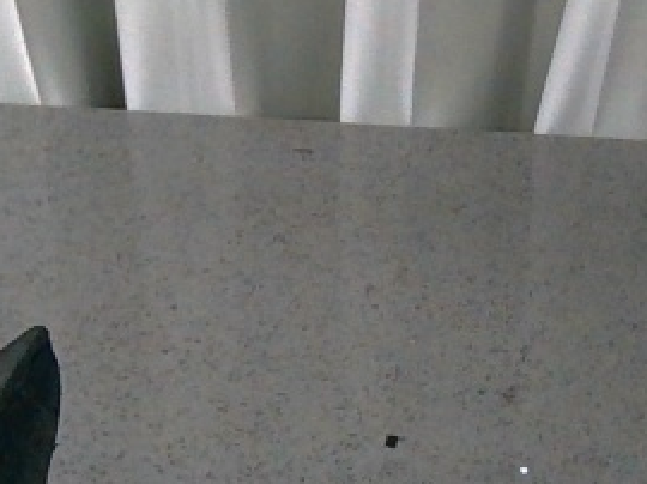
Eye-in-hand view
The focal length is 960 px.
Please determine whether pixel (389, 406) is closer to the camera than pixel (3, 87). Write 1 for yes and 0 for no.
1
hey which is further back, pixel (128, 451) or pixel (605, 92)
Tell me briefly.
Pixel (605, 92) is the farther one.
Guess how far pixel (406, 224) is from the lens. Tell me briefly.
Around 57.5 centimeters.
What is the distance between the camera and pixel (518, 87)? Tell me briefly.
Its depth is about 67.9 centimeters.
